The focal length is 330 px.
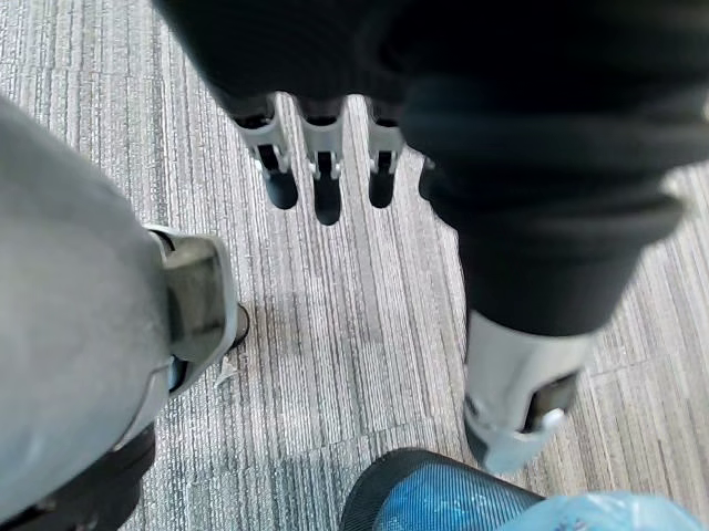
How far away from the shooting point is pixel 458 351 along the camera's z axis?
0.49 m

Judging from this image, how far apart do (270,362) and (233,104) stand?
335 mm

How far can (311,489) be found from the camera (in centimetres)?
37.7

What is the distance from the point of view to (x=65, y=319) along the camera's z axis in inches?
2.60

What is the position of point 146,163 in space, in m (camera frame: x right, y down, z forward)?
(-0.250, -0.129, 0.385)

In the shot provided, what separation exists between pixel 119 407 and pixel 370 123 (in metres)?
0.12

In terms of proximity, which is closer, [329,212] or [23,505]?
[23,505]

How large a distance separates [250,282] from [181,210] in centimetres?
11.4

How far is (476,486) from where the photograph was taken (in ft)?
0.95

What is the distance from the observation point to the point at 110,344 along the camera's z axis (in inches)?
2.97

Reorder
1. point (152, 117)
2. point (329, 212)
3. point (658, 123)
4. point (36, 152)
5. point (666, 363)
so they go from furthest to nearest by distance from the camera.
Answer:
1. point (666, 363)
2. point (152, 117)
3. point (329, 212)
4. point (36, 152)
5. point (658, 123)

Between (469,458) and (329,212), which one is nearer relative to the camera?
(329,212)

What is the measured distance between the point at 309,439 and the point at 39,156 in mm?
381

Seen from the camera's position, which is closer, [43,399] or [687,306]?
[43,399]

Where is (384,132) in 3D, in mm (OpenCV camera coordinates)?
(7, -53, 125)

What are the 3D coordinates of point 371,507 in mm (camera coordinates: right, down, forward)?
(7, 236, 343)

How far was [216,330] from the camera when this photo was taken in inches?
4.07

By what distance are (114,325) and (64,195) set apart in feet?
0.10

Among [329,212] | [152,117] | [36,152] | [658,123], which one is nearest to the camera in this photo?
[658,123]

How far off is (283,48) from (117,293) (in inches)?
2.62

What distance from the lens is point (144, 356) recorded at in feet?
0.28

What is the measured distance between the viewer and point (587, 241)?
0.161 feet

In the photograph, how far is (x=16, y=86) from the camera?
35.2 centimetres
